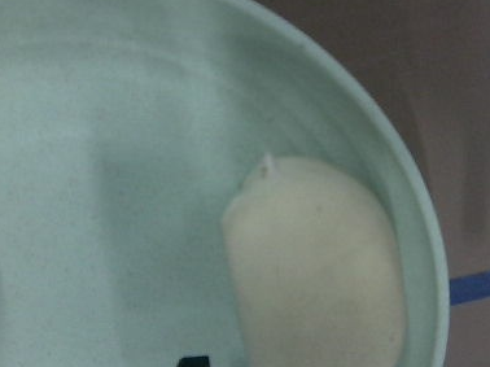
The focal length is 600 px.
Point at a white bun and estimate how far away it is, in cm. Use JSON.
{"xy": [313, 298], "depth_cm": 14.6}
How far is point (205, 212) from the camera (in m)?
0.169
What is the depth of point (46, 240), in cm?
16.3
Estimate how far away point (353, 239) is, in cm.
15.1
